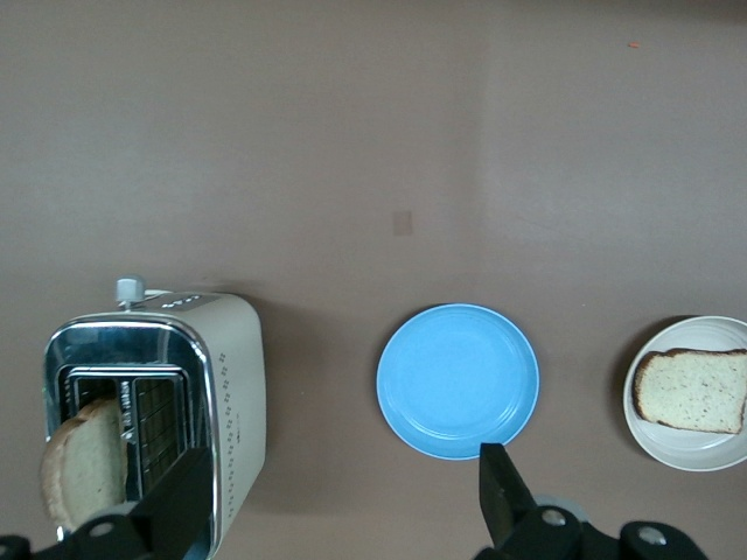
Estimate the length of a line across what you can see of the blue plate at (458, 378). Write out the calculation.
True size ≈ 19.8 cm
Opposite edges: (384, 414), (530, 347)
Apparent size = √((530 − 384)² + (414 − 347)²) = 161 px
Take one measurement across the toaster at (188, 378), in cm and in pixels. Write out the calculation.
True size ≈ 19.8 cm
Opposite edges: (126, 453), (250, 305)
Apparent size = √((250 − 126)² + (453 − 305)²) = 193 px
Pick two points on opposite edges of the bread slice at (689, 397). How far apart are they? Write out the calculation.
True size ≈ 10.2 cm
Opposite edges: (689, 349), (689, 429)
Apparent size = 429 − 349 = 80 px
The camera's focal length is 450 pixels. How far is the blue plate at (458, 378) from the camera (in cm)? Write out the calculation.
Distance = focal length × true size ÷ apparent size = 450 × 19.8 ÷ 161 = 55.3 cm
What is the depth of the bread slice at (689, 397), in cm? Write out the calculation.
Distance = focal length × true size ÷ apparent size = 450 × 10.2 ÷ 80 = 57.4 cm
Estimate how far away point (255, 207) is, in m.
0.56
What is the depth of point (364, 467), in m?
0.59
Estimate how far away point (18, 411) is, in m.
0.59
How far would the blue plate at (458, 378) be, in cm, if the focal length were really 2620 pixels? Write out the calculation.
Distance = focal length × true size ÷ apparent size = 2620 × 19.8 ÷ 161 = 322.2 cm
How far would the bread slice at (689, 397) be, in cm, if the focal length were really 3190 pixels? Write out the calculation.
Distance = focal length × true size ÷ apparent size = 3190 × 10.2 ÷ 80 = 406.7 cm
